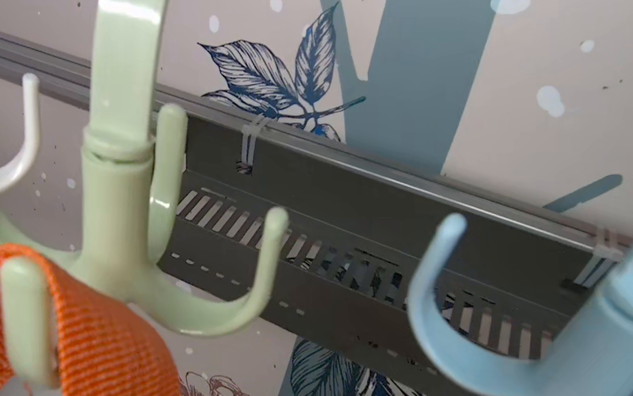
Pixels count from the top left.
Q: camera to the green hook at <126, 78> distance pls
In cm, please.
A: about 9.5 centimetres
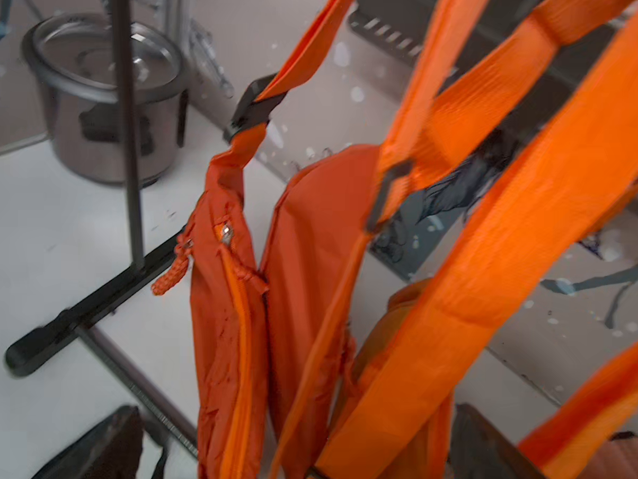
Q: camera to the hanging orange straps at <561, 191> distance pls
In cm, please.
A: about 12.3 centimetres
